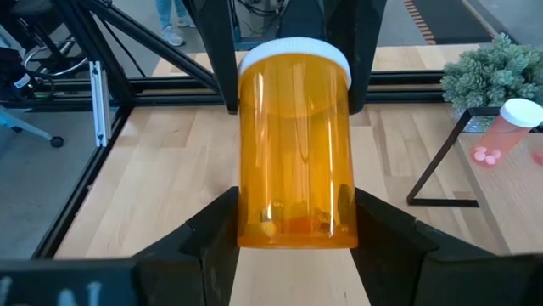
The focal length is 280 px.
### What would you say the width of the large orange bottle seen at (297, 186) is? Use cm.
3.7 cm

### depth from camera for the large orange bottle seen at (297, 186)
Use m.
0.084 m

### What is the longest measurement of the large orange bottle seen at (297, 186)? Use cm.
6.9 cm

